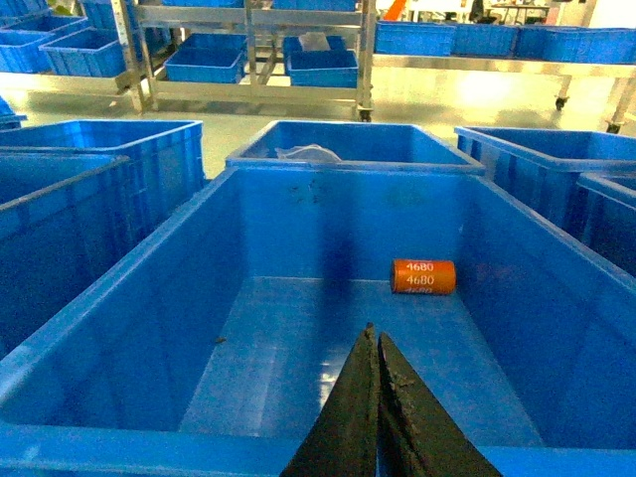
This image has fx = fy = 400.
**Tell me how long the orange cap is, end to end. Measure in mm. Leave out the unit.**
83

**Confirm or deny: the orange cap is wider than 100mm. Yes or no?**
No

